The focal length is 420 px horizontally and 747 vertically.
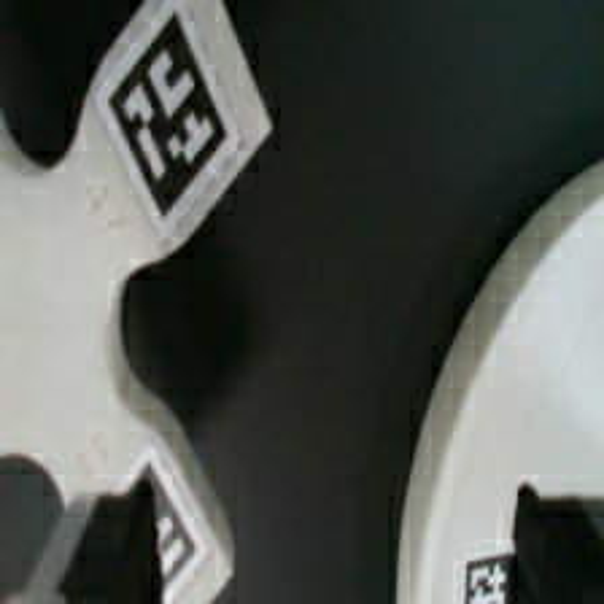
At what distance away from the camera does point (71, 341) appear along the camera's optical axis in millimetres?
109

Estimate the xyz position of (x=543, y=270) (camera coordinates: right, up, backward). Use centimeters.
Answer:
(8.2, 0.5, -14.8)

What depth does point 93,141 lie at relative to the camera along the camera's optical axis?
10.4 cm

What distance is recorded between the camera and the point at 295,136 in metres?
0.148

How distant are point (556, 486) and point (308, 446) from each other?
10.5cm

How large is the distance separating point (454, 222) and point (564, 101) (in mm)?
48

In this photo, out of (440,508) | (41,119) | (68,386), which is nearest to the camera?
(68,386)

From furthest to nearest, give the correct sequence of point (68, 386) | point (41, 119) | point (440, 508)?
point (440, 508) > point (41, 119) > point (68, 386)

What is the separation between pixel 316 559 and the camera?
0.172 m

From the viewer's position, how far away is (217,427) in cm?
15.8

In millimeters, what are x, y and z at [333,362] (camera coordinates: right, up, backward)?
(10, -14, -161)

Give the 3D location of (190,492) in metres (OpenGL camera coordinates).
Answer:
(-0.032, -0.030, -0.118)

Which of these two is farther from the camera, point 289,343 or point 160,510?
point 289,343

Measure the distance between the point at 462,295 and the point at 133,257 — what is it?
0.388ft

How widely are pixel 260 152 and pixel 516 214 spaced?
0.098 metres

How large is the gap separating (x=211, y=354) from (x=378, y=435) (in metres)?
0.067

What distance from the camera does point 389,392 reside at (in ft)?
0.545

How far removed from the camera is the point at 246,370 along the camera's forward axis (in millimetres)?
157

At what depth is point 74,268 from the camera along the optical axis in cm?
10.6

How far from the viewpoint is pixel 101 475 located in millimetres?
114

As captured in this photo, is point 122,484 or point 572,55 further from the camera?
point 572,55

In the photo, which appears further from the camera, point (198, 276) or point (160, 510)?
point (198, 276)

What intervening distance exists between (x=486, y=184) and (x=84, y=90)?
5.49 inches
